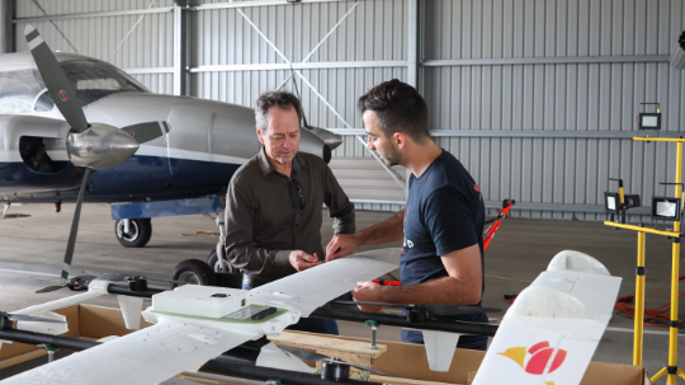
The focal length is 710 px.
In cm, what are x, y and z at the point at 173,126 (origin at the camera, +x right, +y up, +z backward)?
(-179, 69, -768)

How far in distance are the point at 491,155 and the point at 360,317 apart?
14947mm

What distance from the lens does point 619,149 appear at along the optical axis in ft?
52.2

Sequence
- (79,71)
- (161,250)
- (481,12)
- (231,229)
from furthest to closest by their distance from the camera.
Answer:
(481,12) → (161,250) → (79,71) → (231,229)

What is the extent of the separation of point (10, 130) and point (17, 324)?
4.74 m

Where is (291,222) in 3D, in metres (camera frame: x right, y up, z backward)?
(-0.25, -0.15, -3.50)

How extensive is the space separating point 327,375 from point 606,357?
418 centimetres

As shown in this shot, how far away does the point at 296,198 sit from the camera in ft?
11.5

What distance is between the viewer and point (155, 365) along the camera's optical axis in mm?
1782

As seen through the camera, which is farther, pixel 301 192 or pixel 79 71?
pixel 79 71

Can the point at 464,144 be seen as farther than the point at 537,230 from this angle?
Yes

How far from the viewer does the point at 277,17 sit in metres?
19.0

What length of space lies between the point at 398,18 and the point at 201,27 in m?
5.61

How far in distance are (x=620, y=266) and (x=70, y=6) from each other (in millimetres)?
17781

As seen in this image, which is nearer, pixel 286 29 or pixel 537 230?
pixel 537 230

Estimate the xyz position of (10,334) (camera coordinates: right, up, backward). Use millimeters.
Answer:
(-1057, -454, -2285)

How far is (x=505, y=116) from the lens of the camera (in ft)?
55.5

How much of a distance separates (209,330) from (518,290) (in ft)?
21.0

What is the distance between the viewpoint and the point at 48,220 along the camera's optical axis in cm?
1555

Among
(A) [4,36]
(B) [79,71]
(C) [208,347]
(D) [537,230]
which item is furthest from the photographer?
(A) [4,36]

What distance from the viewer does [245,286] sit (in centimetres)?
330

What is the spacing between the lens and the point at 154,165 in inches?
305

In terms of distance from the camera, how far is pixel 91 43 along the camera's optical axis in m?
21.1
